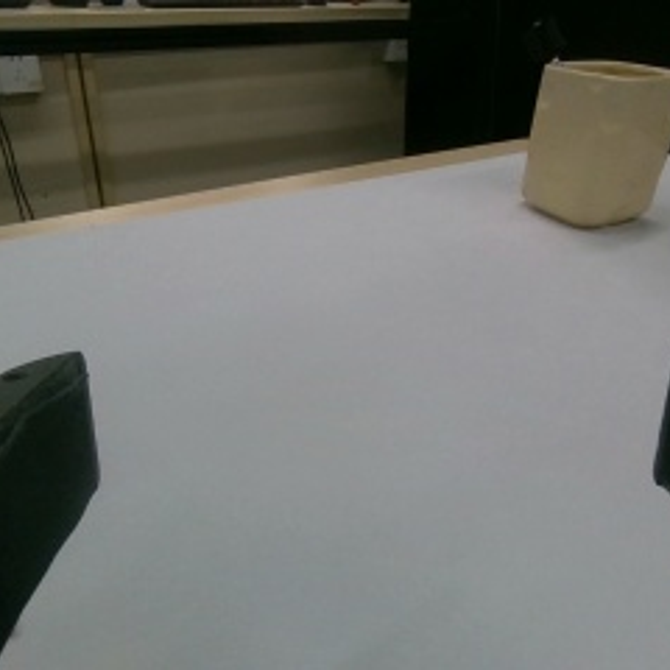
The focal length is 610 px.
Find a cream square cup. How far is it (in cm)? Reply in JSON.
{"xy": [609, 101], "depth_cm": 41.0}
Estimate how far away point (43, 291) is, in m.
0.353
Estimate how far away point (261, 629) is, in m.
0.178
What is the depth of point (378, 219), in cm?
46.9
